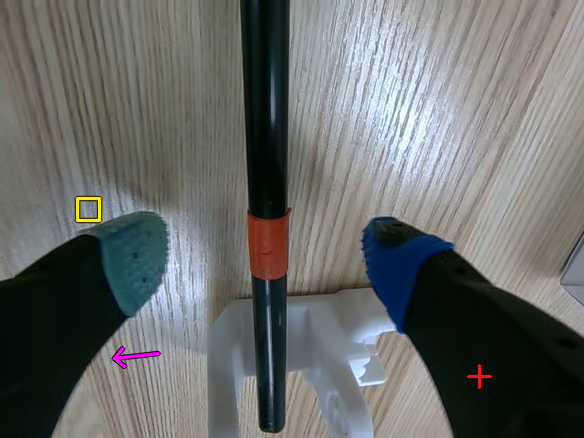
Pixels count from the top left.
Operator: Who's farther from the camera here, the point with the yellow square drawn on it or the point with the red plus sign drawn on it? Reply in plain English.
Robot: Of the point with the yellow square drawn on it and the point with the red plus sign drawn on it, the more distant from the viewpoint is the point with the yellow square drawn on it.
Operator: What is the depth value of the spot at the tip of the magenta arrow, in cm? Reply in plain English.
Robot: Looking through the camera, the spot at the tip of the magenta arrow is about 16.0 centimetres away.
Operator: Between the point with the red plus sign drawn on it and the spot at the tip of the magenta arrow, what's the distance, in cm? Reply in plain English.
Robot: In the real scene, the point with the red plus sign drawn on it and the spot at the tip of the magenta arrow are separated by 15.1 centimetres, point to point.
